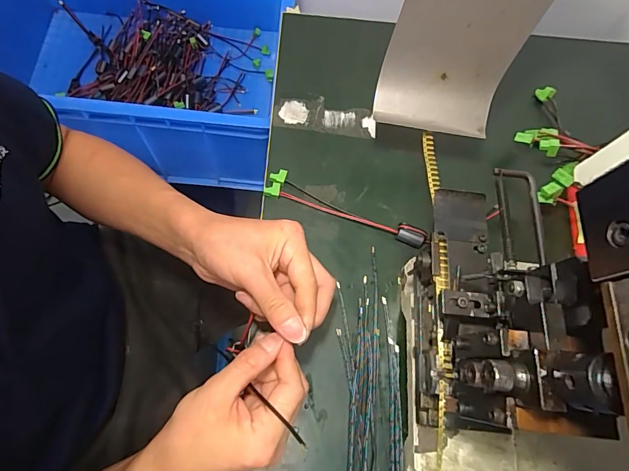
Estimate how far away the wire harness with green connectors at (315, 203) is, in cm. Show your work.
Edges: (267, 180), (427, 236)
Actual size ≈ 19.0 cm
Size in the image = √((427 − 267)² + (236 − 180)²) = 170 px
Focal length ≈ 400 px
Distance = focal length × actual size ÷ size in the image = 400 × 19.0 ÷ 170 = 44.7 cm
